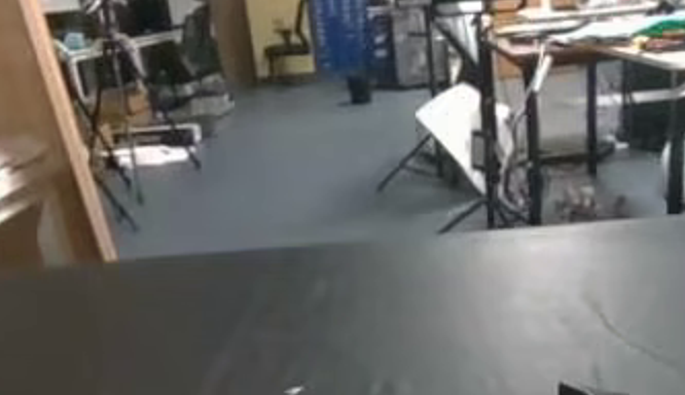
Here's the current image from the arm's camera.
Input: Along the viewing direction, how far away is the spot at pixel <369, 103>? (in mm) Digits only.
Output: 5736
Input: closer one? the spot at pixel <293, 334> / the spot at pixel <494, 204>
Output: spot at pixel <293, 334>
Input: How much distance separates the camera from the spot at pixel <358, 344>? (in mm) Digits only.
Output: 464
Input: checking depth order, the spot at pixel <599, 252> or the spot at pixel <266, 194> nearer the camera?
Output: spot at pixel <599, 252>
